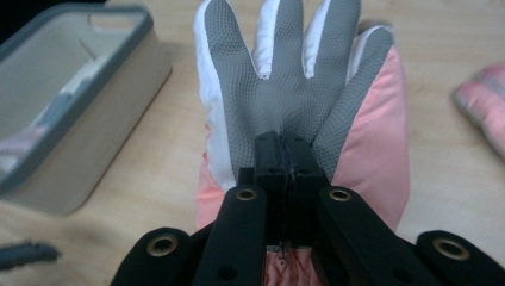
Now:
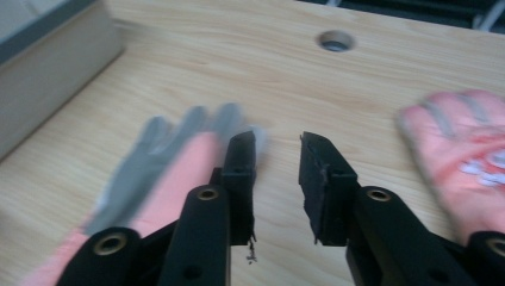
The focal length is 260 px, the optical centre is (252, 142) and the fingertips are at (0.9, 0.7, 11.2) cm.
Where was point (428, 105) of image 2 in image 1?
[482, 81]
